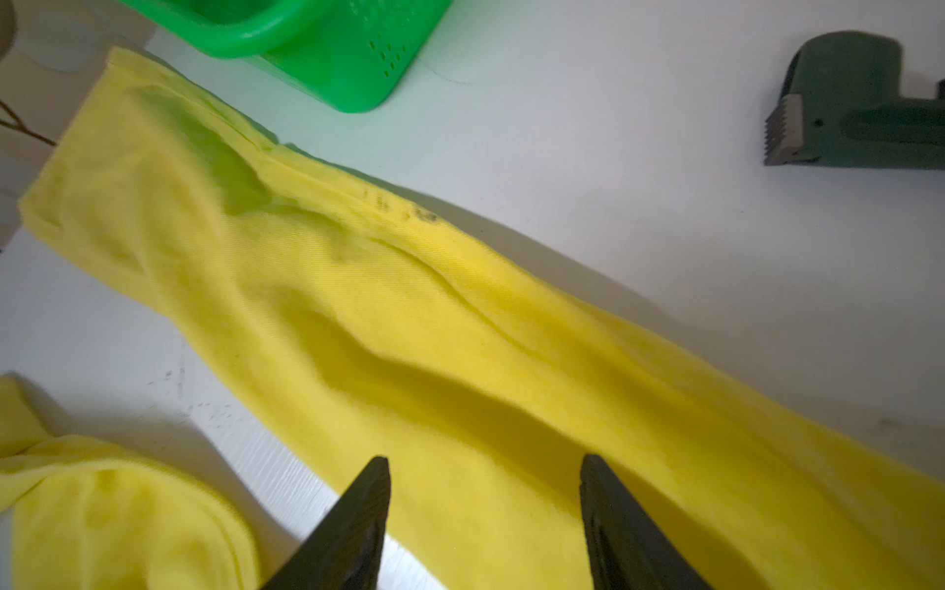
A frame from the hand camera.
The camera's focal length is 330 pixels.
Operator: Drag the stapler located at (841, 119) horizontally toward the nearest side edge of the frame. Which of its sides is at the front, left or right?
Robot: Right.
Operator: If someone looks at a mirrored copy of this photo, which side, right or left, should they search for the stapler?
Robot: Left.
